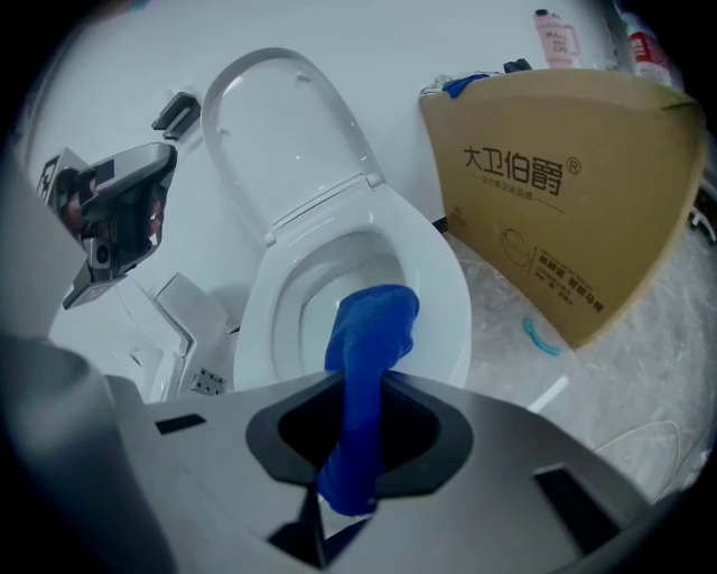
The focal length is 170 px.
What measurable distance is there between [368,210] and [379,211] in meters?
0.04

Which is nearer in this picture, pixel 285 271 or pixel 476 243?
pixel 285 271

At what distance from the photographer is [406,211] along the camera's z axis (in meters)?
0.26

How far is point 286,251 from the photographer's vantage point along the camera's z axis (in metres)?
0.38

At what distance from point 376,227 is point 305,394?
0.27m

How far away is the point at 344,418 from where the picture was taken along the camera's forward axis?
88mm

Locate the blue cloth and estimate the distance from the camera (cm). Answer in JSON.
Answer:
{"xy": [366, 348], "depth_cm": 10.2}

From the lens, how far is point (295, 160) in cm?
37.5

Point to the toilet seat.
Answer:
(448, 294)

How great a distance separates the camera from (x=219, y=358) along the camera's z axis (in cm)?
58.4

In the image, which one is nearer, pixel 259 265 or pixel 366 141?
pixel 366 141

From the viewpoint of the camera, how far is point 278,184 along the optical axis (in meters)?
0.40

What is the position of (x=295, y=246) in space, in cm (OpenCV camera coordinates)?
(-16.0, -10.1, 38.4)

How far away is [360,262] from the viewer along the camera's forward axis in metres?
0.46

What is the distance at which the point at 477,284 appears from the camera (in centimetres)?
59.4

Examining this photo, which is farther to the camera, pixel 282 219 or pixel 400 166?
pixel 400 166

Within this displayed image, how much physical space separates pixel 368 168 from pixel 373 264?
0.26 m

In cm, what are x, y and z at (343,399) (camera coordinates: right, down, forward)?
(-1.1, 6.8, 9.2)

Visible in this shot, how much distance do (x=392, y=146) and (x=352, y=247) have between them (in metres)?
0.51
